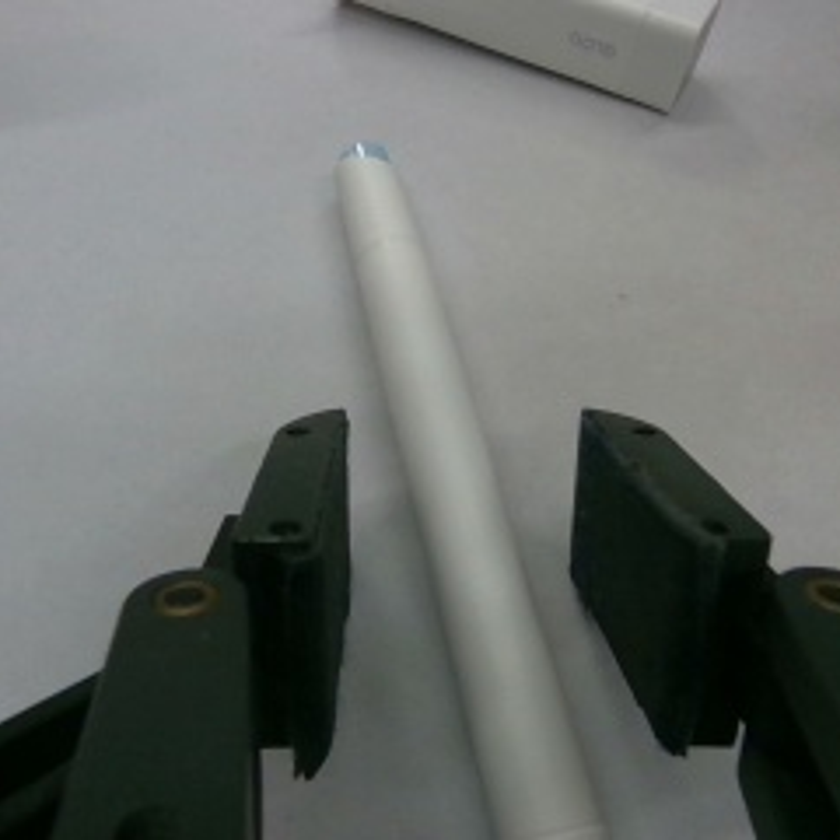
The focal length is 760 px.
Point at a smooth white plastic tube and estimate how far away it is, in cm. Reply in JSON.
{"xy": [530, 754], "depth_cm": 8.8}
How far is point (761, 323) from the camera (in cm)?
13.6
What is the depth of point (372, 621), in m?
0.107
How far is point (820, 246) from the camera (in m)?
0.147
